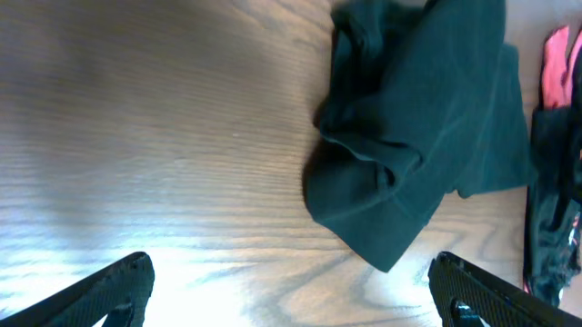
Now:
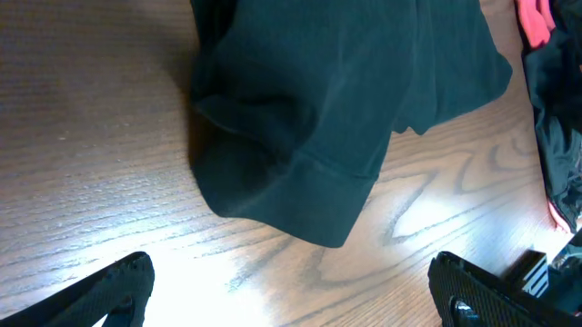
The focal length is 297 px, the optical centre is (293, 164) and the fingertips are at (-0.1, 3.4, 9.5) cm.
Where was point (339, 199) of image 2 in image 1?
[400, 230]
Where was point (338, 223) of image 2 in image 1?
[392, 250]
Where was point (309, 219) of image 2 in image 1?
[373, 240]
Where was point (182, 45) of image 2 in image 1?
[319, 90]
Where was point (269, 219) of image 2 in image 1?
[342, 233]
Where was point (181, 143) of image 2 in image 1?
[300, 159]
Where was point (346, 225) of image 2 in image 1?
[397, 254]
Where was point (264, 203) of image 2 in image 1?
[346, 219]
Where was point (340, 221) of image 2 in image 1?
[394, 248]
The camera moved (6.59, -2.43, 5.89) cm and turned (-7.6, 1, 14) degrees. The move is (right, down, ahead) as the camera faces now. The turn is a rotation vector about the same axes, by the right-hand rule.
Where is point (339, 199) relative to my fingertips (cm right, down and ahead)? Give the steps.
Same point in image 1: (400, 230)
Lens distortion: small
With the camera's turn undone = (400, 230) rotated by (7.6, -1, -14) degrees = (400, 163)
Disparity in x = 400 - 339 = 61 px
Pixels from centre = 400 - 293 = 107 px
Depth = (focal length * move right - pixels from centre * move ahead) / disparity = (297 * 6.59 - 107 * 5.89) / 61 = (1957.23 - 630.23) / 61 = 1327 / 61 = 21.8 cm
Right of the camera = (x - centre x) * depth / focal length = (339 - 293) * 21.8 / 297 = 3.4 cm
Down from the camera = (y - centre y) * depth / focal length = (199 - 164) * 21.8 / 297 = 2.6 cm
From the fingertips = (right, down, depth) - fingertips = (3.4, 2.6, 21.8) - (-0.1, 3.4, 9.5) = (3.5, -0.8, 12.3) cm
Between the fingers? no
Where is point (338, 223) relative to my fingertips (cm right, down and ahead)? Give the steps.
Same point in image 1: (392, 250)
Lens distortion: small
With the camera's turn undone = (392, 250) rotated by (7.6, -1, -14) degrees = (397, 184)
Disparity in x = 397 - 338 = 59 px
Pixels from centre = 397 - 293 = 104 px
Depth = (focal length * move right - pixels from centre * move ahead) / disparity = (297 * 6.59 - 104 * 5.89) / 59 = (1957.23 - 612.56) / 59 = 1344.67 / 59 = 22.8 cm
Right of the camera = (x - centre x) * depth / focal length = (338 - 293) * 22.8 / 297 = 3.5 cm
Down from the camera = (y - centre y) * depth / focal length = (223 - 164) * 22.8 / 297 = 4.5 cm
From the fingertips = (right, down, depth) - fingertips = (3.5, 4.5, 22.8) - (-0.1, 3.4, 9.5) = (3.6, 1.1, 13.3) cm
Between the fingers? no
